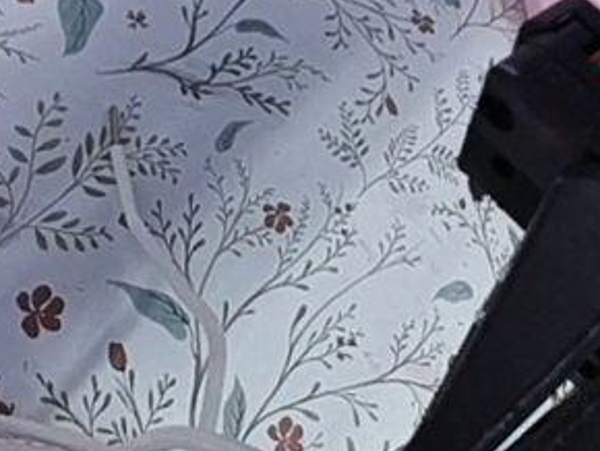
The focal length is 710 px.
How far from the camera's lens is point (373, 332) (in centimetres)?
28.4

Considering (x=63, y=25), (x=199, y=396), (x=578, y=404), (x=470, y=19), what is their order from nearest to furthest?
(x=578, y=404)
(x=199, y=396)
(x=63, y=25)
(x=470, y=19)

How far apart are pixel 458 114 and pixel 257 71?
0.126m

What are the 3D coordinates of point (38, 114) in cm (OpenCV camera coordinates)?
(-9.5, -4.0, 24.3)

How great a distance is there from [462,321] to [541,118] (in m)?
0.217

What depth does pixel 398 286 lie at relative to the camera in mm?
302

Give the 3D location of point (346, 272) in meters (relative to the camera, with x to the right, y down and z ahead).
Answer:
(0.019, 0.019, 0.290)

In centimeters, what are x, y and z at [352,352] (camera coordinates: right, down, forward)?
(2.0, 5.0, 27.5)

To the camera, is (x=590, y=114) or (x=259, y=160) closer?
(x=590, y=114)

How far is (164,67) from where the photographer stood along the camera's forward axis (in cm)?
28.2

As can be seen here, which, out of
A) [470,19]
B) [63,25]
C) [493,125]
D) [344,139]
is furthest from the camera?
[470,19]

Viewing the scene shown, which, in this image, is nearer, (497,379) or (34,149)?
(497,379)

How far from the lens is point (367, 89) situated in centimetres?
34.3

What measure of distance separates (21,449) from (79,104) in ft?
0.454

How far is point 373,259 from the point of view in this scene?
0.984 feet

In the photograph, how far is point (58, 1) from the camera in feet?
0.875

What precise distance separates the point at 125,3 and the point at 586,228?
0.240 meters

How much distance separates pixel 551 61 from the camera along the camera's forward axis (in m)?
0.110

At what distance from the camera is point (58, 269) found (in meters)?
0.226

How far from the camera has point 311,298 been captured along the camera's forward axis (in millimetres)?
276

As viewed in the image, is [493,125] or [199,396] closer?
[493,125]

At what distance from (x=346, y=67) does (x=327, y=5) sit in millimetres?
40

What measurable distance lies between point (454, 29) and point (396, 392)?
0.772 ft
